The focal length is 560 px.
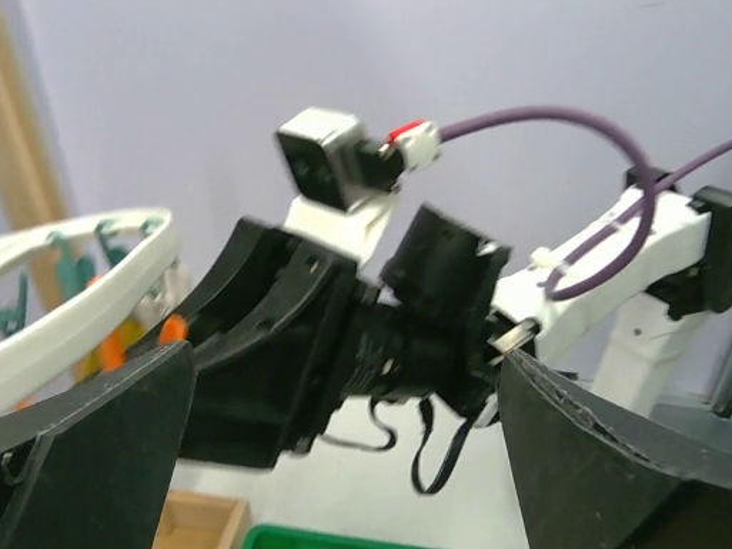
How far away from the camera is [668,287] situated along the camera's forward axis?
477 mm

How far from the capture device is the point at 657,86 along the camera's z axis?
693 mm

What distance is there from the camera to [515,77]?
71.4 centimetres

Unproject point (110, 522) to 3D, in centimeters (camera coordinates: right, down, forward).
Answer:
(-4.8, 4.6, 10.2)

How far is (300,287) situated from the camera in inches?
9.59

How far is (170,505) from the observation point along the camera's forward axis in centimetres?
65.6

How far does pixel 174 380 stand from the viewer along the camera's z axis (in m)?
0.135

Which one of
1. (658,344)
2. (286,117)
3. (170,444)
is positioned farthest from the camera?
(286,117)

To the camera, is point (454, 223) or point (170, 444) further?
point (454, 223)

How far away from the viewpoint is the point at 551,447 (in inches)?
4.19

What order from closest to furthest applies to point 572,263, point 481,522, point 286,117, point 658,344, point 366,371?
1. point 366,371
2. point 572,263
3. point 658,344
4. point 481,522
5. point 286,117

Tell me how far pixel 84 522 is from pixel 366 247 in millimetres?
190

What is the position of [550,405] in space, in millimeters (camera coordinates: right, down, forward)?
(35, 25, 107)

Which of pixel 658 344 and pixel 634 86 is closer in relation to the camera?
pixel 658 344

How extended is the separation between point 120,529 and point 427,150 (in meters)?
0.203

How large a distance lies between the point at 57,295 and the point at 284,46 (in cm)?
43.6

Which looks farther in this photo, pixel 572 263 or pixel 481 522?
pixel 481 522

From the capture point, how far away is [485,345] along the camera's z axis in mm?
357

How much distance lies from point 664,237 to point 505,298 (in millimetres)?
128

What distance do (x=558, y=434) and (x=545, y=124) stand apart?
2.312 ft

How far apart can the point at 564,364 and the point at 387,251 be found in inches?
13.63

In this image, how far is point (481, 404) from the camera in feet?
1.139

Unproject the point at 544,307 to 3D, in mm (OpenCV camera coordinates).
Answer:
(122, 23, 384)
